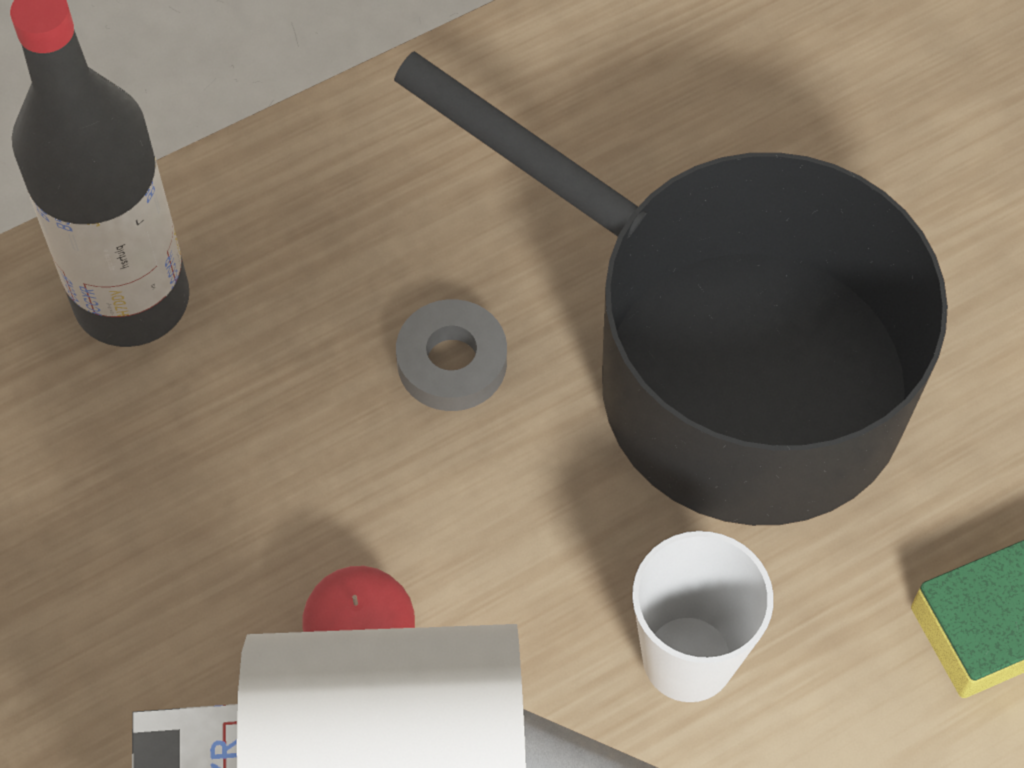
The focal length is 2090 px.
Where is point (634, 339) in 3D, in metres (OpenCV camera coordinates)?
(0.078, -0.028, 1.332)

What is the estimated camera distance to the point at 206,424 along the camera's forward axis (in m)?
1.308

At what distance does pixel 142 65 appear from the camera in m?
2.250

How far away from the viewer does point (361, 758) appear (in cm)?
65.3

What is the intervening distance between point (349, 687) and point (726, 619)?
0.592 m

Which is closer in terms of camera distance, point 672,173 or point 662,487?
point 662,487

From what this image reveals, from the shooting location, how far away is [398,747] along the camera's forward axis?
65.4 cm

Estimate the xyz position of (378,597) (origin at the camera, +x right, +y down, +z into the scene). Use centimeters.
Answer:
(-7.6, 12.2, 119.4)

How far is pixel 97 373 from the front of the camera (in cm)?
132.4

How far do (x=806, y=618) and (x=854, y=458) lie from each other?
10.8 centimetres

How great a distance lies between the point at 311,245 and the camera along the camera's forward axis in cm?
136.7

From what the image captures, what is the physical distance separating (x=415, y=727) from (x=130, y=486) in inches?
26.23

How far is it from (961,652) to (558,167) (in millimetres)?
369

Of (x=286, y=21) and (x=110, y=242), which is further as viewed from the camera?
(x=286, y=21)

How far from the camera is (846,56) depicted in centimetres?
143.8

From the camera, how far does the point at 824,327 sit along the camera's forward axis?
133.7cm
